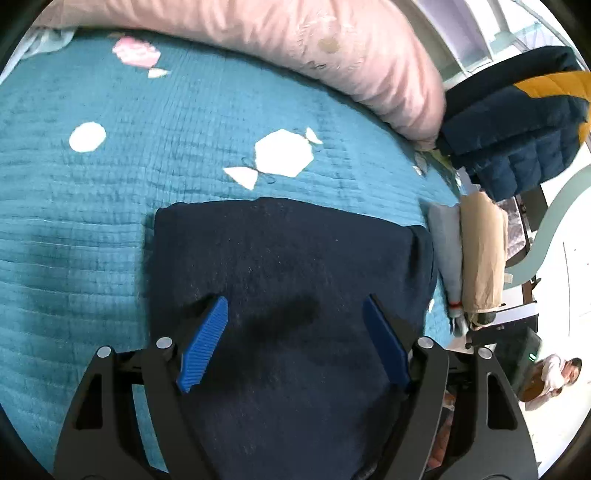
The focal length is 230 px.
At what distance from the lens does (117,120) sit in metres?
0.155

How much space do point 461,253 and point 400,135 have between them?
34.5 centimetres

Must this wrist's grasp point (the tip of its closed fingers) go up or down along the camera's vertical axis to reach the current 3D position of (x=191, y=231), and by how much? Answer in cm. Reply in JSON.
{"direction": "up", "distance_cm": 3.9}

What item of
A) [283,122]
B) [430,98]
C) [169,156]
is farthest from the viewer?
[430,98]

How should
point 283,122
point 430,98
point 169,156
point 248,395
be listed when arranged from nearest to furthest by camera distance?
point 248,395 → point 169,156 → point 283,122 → point 430,98

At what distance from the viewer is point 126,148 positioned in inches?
6.19

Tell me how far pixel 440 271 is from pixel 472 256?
8.2cm

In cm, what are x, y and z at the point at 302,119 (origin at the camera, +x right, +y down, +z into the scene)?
(1.0, -17.5, 30.7)

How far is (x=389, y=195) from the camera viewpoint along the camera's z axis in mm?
373

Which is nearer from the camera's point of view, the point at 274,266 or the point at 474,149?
the point at 274,266

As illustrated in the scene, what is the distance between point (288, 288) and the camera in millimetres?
159

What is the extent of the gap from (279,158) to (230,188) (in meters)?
0.079

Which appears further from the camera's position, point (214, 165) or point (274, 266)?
point (214, 165)

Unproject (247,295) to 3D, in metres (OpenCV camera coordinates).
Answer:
(-0.032, 0.039, 0.147)

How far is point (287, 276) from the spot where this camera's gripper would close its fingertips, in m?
0.031

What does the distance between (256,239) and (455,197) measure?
86.9 centimetres

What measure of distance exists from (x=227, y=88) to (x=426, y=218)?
1.512 ft

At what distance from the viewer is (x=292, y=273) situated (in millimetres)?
162

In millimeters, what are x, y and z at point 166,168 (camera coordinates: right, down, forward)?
(-118, -63, 177)

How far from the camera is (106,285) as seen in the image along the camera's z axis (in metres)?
0.122

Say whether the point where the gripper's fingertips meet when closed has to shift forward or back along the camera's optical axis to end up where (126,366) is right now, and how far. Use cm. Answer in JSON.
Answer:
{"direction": "back", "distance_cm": 7.3}

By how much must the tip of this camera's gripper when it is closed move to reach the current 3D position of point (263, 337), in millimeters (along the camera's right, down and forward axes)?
(-21, 33, 13)

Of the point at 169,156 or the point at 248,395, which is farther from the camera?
the point at 169,156

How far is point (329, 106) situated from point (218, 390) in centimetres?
43.2

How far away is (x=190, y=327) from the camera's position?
8.5 centimetres

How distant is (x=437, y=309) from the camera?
36.8cm

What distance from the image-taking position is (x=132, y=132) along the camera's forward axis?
0.164m
